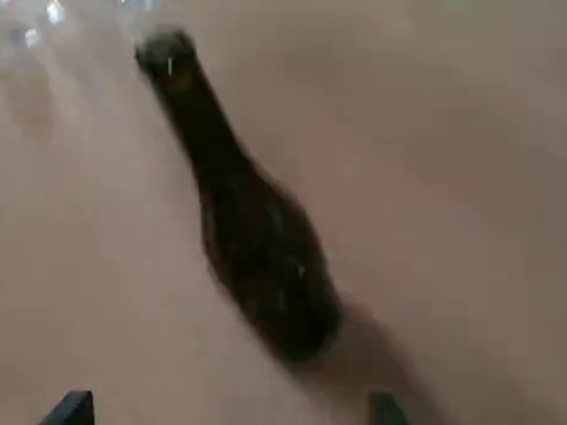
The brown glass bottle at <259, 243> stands 28.9 centimeters high.
